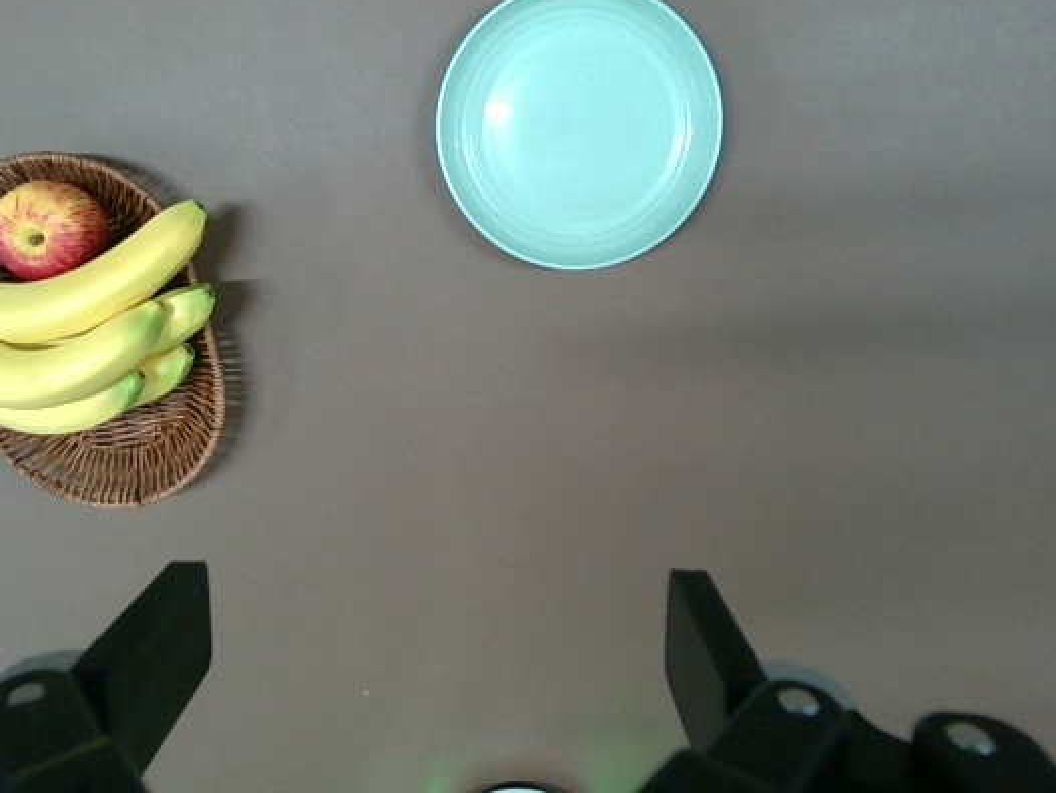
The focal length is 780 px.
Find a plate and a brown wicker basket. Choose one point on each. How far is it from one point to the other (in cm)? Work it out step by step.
Plate: at (577, 101), depth ≈ 55.7 cm
Brown wicker basket: at (135, 460), depth ≈ 63.1 cm
Difference across the image ≈ 44.4 cm
Depth difference = 63.1 - 55.7 = 7.4 cm
Distance = √(difference across the image² + depth difference²) = √(44.4² + 7.4²) = 45.0 cm
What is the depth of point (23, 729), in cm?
9.7
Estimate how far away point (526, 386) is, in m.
0.611
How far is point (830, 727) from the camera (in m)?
0.100
